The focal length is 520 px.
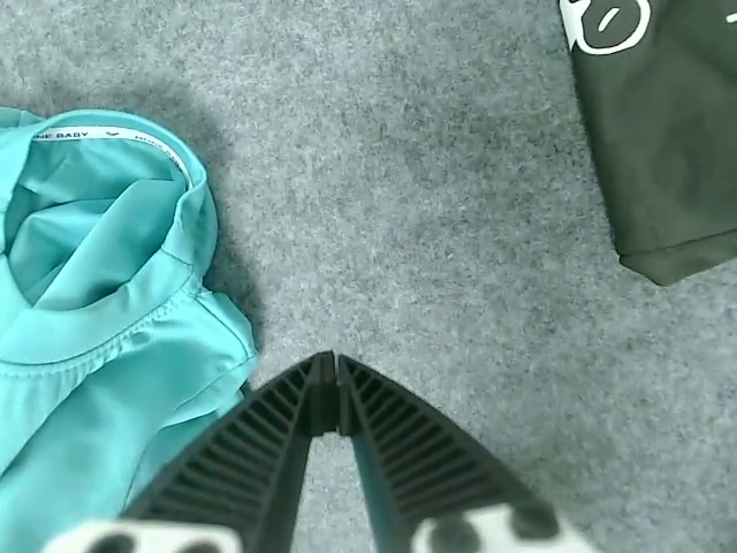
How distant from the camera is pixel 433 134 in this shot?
0.818ft

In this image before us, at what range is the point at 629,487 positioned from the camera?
25.4 centimetres

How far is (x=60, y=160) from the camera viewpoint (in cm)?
22.9

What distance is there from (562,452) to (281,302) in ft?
0.513

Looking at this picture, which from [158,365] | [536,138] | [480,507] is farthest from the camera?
[536,138]

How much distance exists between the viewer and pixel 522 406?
0.255m

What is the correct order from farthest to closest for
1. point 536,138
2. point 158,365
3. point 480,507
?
point 536,138 > point 158,365 > point 480,507

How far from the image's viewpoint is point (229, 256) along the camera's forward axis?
260mm

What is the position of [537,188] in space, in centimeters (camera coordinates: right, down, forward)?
(8.1, -4.2, 24.8)

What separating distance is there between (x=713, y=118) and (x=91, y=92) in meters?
0.295

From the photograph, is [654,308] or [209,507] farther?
[654,308]

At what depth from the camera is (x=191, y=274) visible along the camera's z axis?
0.217 metres

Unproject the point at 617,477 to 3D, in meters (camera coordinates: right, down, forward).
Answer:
(0.122, 0.097, 0.254)

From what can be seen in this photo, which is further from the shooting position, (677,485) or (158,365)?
(677,485)

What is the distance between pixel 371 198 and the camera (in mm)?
253

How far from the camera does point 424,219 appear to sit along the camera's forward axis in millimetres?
252

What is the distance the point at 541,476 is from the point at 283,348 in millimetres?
142

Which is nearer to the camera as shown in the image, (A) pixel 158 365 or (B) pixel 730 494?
(A) pixel 158 365

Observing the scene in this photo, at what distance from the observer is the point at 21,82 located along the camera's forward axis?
10.32 inches

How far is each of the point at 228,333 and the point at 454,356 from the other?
109mm

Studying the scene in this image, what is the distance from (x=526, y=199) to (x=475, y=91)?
0.187 feet

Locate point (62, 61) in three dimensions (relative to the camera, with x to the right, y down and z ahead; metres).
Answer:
(-0.151, -0.108, 0.259)

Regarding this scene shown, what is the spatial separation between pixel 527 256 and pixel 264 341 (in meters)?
0.136
